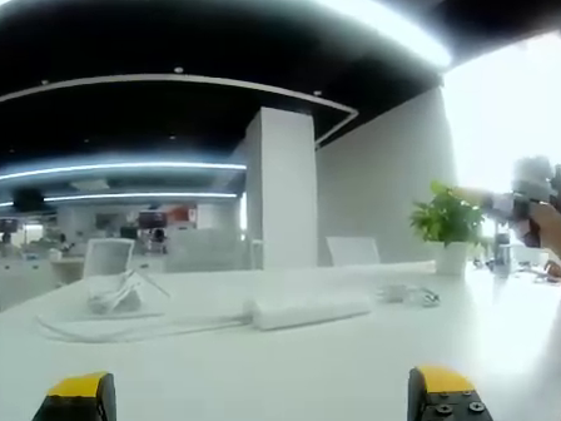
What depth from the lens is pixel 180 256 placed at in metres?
1.249

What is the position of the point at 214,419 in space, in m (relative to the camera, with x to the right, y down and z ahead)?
(-0.042, 0.141, 0.136)

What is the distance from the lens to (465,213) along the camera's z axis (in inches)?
32.66

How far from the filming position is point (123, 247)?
163.5cm

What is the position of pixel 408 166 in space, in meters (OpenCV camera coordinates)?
(1.388, -0.519, 2.620)

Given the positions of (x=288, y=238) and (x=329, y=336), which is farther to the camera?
(x=288, y=238)

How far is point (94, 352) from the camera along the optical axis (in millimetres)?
202

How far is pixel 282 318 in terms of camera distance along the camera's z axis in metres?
0.332

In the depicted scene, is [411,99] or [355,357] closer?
[355,357]

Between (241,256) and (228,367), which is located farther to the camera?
(241,256)

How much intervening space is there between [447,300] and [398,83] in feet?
9.534

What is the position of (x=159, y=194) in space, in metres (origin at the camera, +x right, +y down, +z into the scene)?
(-2.247, -0.347, 4.625)

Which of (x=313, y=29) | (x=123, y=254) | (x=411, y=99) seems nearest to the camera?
(x=123, y=254)

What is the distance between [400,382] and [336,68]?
120.35 inches

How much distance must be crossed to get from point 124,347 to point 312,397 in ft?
0.691

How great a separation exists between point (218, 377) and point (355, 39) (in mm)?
2821

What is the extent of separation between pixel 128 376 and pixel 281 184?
3.240 m

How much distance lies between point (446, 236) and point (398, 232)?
1.935m

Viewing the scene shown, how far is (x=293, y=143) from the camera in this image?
3.488 metres

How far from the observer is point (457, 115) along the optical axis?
201.5cm

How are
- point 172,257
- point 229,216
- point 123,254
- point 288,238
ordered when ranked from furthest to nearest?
1. point 229,216
2. point 288,238
3. point 123,254
4. point 172,257

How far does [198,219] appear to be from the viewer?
481.0cm

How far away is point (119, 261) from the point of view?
1575 mm
